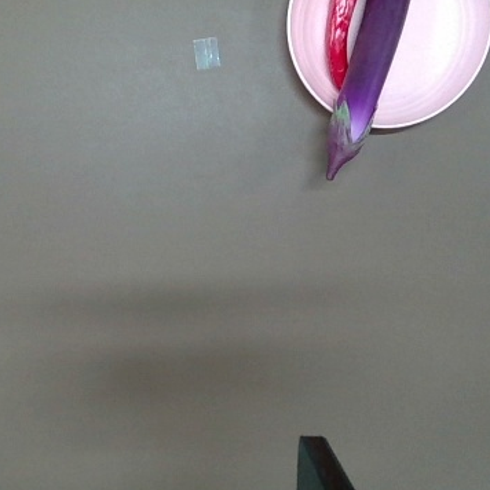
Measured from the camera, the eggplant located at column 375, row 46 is 485 millimetres away.
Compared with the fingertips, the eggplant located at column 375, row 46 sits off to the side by 191 millimetres right.
